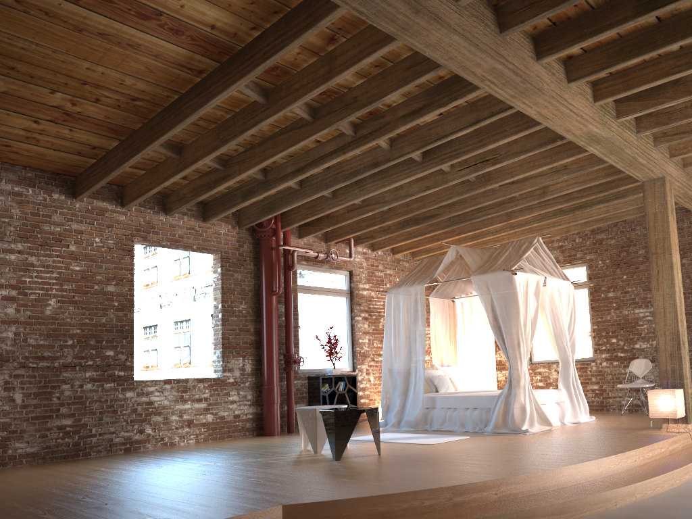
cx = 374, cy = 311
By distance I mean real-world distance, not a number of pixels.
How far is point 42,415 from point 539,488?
5.44 meters

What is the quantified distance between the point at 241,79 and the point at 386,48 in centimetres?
123

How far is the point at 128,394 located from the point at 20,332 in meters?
1.44

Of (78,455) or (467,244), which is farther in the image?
(467,244)

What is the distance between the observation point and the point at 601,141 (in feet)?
20.2

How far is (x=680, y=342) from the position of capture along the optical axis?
23.6 ft

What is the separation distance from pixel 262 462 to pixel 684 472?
405 centimetres

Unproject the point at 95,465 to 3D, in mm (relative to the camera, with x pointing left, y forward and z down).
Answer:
(2954, 6302, 1630)

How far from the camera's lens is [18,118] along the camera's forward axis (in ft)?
18.9

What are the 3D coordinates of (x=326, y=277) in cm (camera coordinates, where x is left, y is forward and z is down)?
(86, 1028, -58)

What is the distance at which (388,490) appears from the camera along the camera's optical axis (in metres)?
4.25

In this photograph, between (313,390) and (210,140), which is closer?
(210,140)

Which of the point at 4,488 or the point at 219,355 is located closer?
the point at 4,488

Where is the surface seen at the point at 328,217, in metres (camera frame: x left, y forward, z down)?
(0.74, 9.33, -1.46)

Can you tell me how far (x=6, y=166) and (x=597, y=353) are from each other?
30.4 ft

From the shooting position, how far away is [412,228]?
971 centimetres

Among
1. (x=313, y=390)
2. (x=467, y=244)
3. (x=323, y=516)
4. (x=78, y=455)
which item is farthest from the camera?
(x=467, y=244)

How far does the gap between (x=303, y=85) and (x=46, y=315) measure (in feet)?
13.4

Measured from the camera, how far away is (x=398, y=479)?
15.3 feet

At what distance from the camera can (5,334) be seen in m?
6.54

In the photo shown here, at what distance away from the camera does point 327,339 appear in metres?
10.2

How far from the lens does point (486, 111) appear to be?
604cm

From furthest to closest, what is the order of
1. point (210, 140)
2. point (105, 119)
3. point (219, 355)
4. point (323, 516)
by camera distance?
point (219, 355), point (210, 140), point (105, 119), point (323, 516)
